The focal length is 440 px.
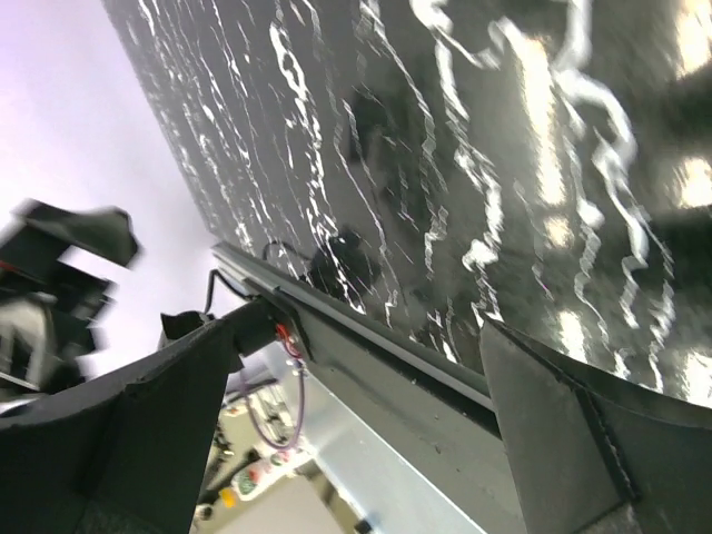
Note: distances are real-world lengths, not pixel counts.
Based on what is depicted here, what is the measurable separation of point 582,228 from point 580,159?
0.02 meters

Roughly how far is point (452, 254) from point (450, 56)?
0.288ft

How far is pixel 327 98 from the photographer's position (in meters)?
0.24

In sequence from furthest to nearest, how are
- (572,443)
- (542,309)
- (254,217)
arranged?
(254,217) → (542,309) → (572,443)

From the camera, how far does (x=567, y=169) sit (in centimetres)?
13.6

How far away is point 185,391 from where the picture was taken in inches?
4.31

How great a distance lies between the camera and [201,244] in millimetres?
822

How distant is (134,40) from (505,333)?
660mm

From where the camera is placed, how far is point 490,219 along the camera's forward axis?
176 millimetres

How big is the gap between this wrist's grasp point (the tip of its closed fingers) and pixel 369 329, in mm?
199

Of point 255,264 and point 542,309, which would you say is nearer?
point 542,309

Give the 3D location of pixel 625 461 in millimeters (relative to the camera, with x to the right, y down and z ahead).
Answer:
(43, 31, 70)

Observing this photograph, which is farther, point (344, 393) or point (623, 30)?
point (344, 393)

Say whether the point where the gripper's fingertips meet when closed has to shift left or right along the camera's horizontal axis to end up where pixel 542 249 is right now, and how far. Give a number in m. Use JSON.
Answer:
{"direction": "right", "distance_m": 0.069}

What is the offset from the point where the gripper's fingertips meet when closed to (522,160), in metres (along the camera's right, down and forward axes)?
(0.058, -0.058, 0.000)

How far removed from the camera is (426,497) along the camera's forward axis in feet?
1.34

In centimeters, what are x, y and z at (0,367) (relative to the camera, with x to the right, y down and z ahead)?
(-25.6, 6.8, 30.7)

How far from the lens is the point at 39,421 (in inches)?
2.59

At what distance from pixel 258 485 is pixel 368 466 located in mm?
605

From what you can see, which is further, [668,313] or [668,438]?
[668,313]

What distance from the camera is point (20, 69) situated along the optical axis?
0.63 metres

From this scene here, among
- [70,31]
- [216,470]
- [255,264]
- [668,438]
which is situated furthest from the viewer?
[216,470]

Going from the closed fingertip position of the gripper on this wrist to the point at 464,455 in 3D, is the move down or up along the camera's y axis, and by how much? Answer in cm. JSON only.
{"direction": "down", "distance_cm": 10.6}

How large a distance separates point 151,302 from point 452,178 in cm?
76.3

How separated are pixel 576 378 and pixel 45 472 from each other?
97 millimetres

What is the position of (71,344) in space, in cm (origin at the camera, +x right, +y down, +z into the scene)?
(-21.7, 5.5, 32.4)

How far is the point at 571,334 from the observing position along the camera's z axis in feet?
0.55
